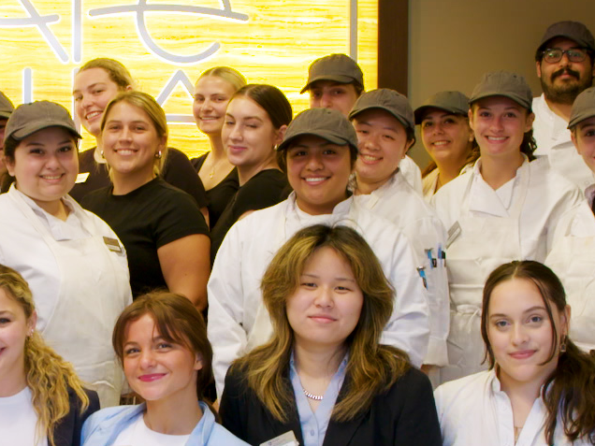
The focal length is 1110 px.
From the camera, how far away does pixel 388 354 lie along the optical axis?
2495 mm

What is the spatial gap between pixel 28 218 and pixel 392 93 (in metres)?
1.15

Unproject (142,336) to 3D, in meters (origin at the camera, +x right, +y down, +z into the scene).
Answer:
(-0.33, 0.24, 2.34)

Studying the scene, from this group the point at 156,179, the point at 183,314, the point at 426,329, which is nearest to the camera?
the point at 183,314

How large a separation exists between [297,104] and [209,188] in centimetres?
67

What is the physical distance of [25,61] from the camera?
4136mm

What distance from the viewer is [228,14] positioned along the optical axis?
170 inches

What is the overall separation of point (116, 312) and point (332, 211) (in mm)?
617

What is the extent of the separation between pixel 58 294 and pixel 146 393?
58 cm

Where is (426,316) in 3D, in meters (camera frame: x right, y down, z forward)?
(0.31, 0.23, 2.80)

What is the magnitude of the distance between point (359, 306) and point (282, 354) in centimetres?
20

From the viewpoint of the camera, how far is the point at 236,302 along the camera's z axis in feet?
9.44

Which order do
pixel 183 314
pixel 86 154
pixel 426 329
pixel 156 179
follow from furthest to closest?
pixel 86 154 → pixel 156 179 → pixel 426 329 → pixel 183 314

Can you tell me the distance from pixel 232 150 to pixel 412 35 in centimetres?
132

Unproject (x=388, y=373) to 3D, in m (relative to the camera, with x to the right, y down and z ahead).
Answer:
(0.19, 0.33, 2.45)

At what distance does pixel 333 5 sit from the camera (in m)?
4.39

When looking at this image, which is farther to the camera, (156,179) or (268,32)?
(268,32)

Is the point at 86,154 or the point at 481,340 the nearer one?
the point at 481,340

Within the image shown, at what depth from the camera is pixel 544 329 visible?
97.5 inches

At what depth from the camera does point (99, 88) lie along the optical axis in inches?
148

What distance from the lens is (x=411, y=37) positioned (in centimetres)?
448

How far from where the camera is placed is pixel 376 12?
442 centimetres

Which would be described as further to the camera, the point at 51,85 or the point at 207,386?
the point at 51,85
